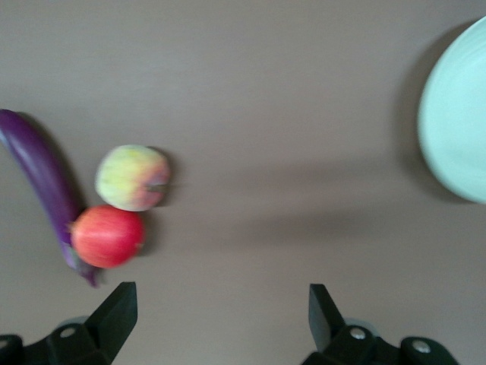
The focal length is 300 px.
Q: can u tell if the eggplant at x=31, y=150 is left or right of gripper
A: left
Q: How far does the camera sit from the green plate at x=452, y=103, in inches?
A: 13.8 inches
Q: So is the bright red fruit at x=107, y=232 closer to the fingertips, or the pale yellow-green fruit at x=132, y=175?
A: the pale yellow-green fruit
Q: the move, not forward, that aims the claw at the green plate at x=452, y=103, in inches?
A: right by 10.4 inches, then up by 5.3 inches
Q: Still short of the eggplant at x=31, y=150 after the jaws advance 5.4 inches straight ahead? (Y/N)
A: Y
Q: To aim at the eggplant at x=31, y=150, must I shift up or down in what my camera sees?
A: up
